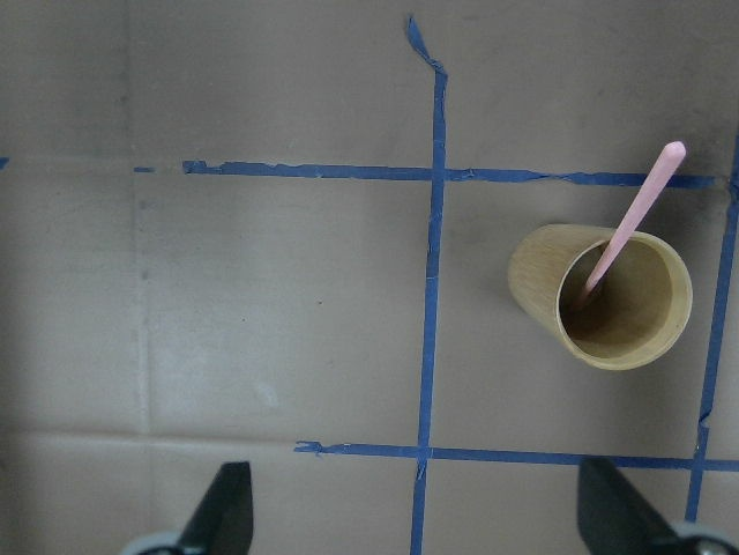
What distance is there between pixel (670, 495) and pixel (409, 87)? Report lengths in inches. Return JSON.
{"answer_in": 16.4}
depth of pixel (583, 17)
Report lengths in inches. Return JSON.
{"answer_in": 16.2}
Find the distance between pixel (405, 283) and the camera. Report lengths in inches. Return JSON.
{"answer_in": 17.6}
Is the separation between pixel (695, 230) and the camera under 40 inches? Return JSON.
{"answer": true}
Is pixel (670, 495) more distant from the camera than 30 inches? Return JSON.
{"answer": false}
